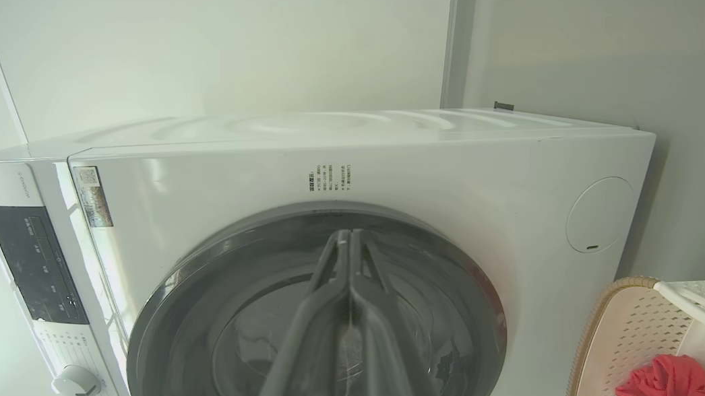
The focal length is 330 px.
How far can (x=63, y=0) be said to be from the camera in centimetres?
75.3

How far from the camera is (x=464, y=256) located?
39.3 centimetres

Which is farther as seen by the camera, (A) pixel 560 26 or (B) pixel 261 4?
(B) pixel 261 4

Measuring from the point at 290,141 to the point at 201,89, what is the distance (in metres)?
0.58

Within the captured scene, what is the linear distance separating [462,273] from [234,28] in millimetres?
762

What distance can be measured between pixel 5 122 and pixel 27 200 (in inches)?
24.61

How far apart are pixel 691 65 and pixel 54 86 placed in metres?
1.18

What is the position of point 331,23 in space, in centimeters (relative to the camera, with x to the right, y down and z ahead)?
(-4.8, -41.8, 85.0)

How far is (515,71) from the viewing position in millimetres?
768

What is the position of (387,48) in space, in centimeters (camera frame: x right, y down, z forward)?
(8.9, -37.5, 87.9)

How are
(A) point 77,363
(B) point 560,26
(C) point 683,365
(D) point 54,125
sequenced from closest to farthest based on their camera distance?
(C) point 683,365 → (A) point 77,363 → (B) point 560,26 → (D) point 54,125

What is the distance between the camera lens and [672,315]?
0.36 m

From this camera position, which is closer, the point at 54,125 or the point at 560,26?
the point at 560,26

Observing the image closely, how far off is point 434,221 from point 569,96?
0.42 m

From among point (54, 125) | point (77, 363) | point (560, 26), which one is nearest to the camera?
point (77, 363)

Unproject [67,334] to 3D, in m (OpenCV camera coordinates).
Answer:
(-0.383, 0.182, 0.433)

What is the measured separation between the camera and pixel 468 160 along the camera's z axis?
395mm

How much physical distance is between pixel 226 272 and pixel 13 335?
1.00 m

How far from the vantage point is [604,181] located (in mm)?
421

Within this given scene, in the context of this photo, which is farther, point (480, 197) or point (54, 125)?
point (54, 125)

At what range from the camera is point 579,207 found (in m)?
0.43

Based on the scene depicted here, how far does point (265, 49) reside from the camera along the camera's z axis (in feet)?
2.77

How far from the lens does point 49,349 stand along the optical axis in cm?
44.4
